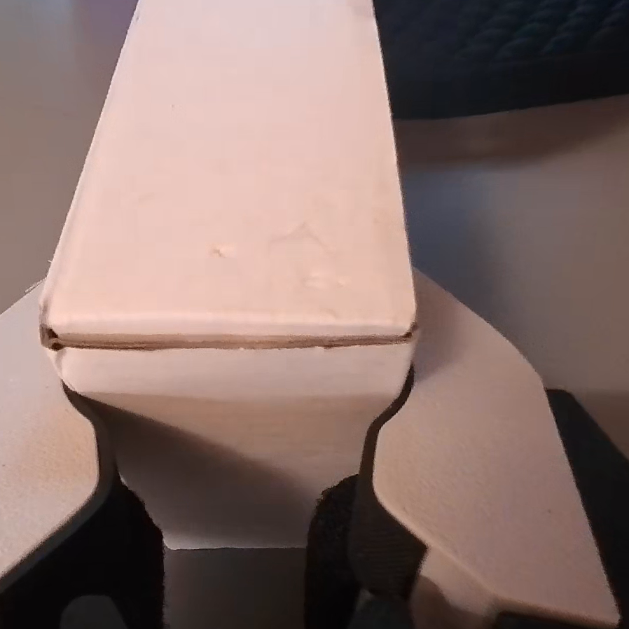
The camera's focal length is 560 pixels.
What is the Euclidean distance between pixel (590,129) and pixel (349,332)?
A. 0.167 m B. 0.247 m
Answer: B. 0.247 m
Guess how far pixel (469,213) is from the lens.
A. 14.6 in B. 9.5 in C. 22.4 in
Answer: B. 9.5 in
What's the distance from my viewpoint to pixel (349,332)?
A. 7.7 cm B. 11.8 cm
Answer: A. 7.7 cm
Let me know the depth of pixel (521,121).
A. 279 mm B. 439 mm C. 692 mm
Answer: A. 279 mm
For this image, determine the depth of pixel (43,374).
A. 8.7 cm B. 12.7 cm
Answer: A. 8.7 cm
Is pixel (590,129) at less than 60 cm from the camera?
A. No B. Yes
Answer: B. Yes
